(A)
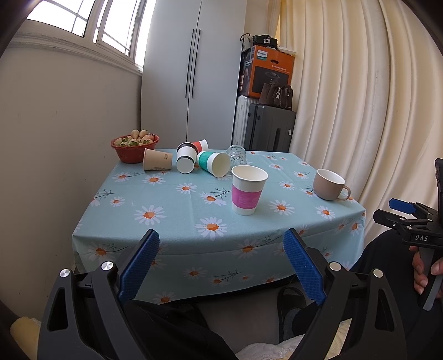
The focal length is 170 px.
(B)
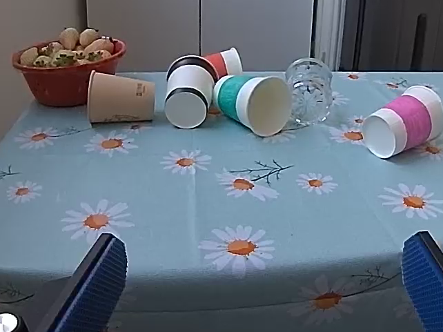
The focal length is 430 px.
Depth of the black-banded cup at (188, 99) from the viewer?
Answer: 51.8 centimetres.
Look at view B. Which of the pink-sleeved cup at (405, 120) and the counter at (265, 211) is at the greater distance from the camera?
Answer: The pink-sleeved cup.
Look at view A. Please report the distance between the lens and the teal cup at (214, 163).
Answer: 47.3 centimetres.
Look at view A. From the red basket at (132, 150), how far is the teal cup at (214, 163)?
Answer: 26.7 centimetres.
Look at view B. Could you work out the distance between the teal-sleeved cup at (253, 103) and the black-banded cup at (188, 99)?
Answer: 8.2 centimetres.
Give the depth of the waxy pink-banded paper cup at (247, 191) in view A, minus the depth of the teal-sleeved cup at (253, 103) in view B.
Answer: -17.9 centimetres.
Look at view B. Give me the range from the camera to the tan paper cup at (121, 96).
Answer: 51.4 centimetres.
